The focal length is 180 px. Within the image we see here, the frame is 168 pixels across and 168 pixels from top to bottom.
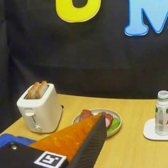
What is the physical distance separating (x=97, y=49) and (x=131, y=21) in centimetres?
24.0

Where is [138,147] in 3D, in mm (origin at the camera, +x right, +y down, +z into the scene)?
(162, 258, 551)

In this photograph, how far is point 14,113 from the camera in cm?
140.9

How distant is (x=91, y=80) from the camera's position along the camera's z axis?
0.995 meters

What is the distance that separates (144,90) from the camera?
2.866 ft

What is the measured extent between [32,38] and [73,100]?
1.663ft

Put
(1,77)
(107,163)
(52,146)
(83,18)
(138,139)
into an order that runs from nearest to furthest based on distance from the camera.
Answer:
(52,146)
(107,163)
(138,139)
(83,18)
(1,77)

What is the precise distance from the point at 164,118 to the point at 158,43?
0.403 m

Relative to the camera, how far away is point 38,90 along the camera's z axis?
72.9cm

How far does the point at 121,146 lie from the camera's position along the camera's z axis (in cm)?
57.8

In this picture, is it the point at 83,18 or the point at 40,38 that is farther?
the point at 40,38

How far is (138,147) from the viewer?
555 mm

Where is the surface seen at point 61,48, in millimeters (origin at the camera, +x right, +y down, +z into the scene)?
(-133, -224, 1002)

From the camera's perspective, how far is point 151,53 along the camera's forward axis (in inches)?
30.11

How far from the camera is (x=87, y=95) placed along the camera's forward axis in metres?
1.064

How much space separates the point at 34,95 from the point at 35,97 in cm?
1.4

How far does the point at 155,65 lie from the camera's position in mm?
782

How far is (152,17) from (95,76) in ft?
1.519

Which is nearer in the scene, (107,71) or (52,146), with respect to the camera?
(52,146)

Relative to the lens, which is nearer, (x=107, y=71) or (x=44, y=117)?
(x=44, y=117)

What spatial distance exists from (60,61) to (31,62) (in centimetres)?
27.0

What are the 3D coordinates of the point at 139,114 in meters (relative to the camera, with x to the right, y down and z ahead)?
(0.233, 0.158, 0.747)

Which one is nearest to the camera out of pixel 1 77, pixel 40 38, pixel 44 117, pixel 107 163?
pixel 107 163
